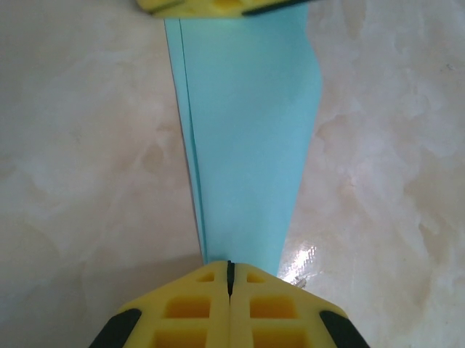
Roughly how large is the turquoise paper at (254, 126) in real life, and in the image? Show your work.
Real size ~ 9.5 cm
Endpoints: (238, 20), (277, 269)
Size in pixels = sqrt((277 - 238)**2 + (269 - 20)**2) = 252 px
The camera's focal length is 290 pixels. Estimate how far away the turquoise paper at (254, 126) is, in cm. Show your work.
Distance from the camera = focal length * real size / size in pixels = 290 * 9.5 / 252 = 10.9 cm
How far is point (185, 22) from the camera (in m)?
0.104
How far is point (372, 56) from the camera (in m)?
0.130
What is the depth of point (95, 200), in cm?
8.5
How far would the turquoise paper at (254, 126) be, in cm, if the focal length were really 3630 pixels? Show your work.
Distance from the camera = focal length * real size / size in pixels = 3630 * 9.5 / 252 = 136.8 cm
